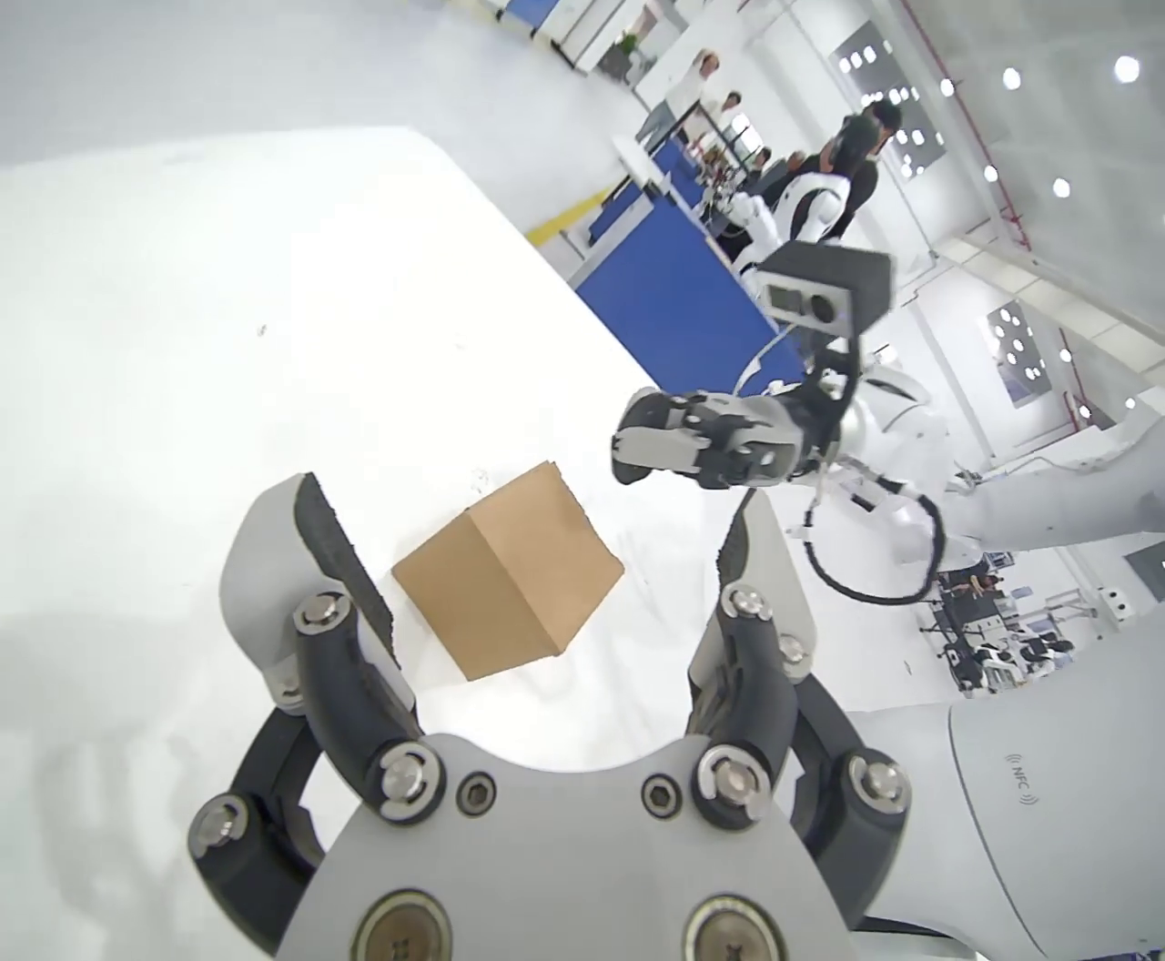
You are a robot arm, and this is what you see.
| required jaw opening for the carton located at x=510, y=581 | 0.107 meters |
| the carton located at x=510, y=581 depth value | 0.205 meters |
